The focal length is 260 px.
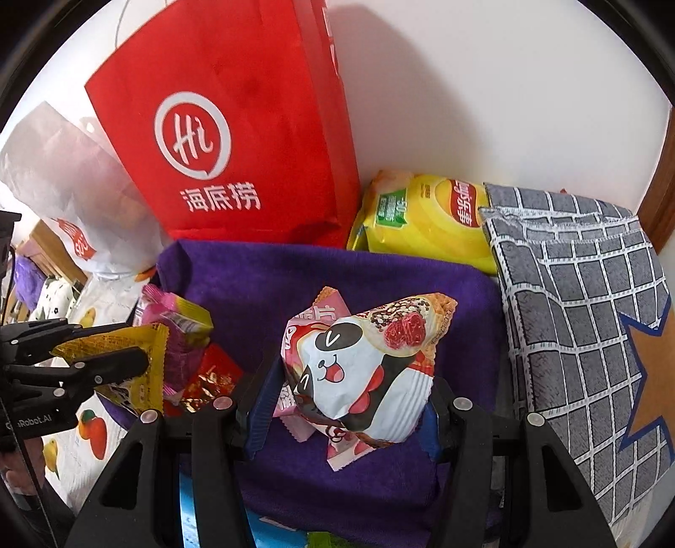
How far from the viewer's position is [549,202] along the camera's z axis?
0.629ft

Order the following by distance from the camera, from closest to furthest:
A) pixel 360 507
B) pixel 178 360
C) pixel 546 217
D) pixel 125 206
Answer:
pixel 360 507 → pixel 178 360 → pixel 546 217 → pixel 125 206

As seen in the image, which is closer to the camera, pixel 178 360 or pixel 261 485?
pixel 261 485

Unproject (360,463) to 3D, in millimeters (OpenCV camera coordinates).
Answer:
(12, 118, 145)

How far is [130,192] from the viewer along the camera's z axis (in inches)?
9.21

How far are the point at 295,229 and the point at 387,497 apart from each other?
22.2cm

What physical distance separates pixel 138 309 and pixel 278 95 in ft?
0.672

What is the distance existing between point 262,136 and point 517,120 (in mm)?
254

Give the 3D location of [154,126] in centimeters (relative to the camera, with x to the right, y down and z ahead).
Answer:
(-15.8, -13.5, 14.4)

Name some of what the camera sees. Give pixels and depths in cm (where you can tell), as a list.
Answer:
- panda-print snack packet (363,371): 8.1 cm
- grey checked cloth (582,304)
- yellow chip bag (426,219): 22.0 cm

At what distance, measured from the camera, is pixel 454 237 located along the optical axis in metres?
0.213

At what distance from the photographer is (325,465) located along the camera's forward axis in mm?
147

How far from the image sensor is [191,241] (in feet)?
0.844

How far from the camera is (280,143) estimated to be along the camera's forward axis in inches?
6.06

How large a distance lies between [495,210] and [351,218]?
0.131 m

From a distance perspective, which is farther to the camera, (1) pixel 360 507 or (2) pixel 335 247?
(2) pixel 335 247

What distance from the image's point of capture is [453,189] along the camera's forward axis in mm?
233

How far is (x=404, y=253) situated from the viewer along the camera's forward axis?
0.725 feet
